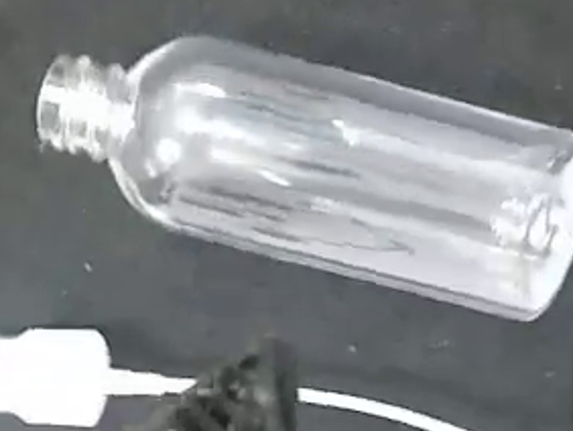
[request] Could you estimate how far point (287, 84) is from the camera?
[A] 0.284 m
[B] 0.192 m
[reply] B
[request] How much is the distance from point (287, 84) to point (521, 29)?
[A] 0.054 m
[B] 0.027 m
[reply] A
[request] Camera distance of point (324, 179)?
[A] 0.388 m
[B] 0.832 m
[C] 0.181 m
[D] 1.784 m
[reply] C
